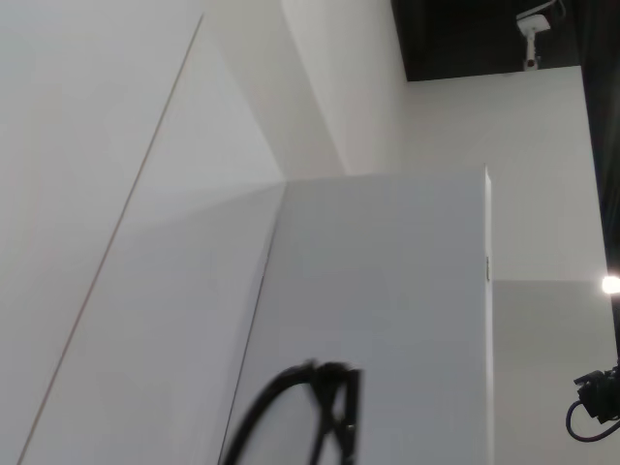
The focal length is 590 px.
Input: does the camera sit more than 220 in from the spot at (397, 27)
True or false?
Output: False
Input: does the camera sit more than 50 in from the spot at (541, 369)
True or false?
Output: True
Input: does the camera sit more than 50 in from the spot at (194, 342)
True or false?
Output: False
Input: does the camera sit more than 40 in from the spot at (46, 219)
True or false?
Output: False
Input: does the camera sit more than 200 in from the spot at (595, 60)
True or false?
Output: False
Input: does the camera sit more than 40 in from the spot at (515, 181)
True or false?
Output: True
